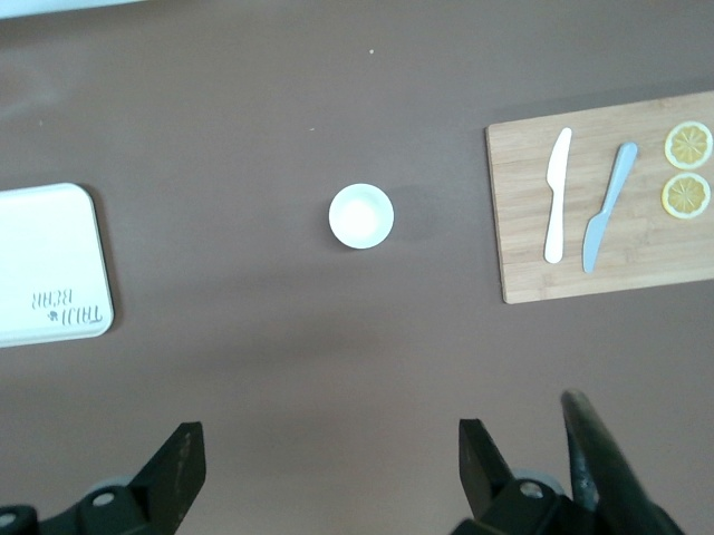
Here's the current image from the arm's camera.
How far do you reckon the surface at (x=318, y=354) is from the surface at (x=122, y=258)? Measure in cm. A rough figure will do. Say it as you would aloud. thirty-one centimetres
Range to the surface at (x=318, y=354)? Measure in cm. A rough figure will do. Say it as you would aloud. sixty-two centimetres
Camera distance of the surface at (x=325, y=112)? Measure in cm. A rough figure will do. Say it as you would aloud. fifty-eight centimetres
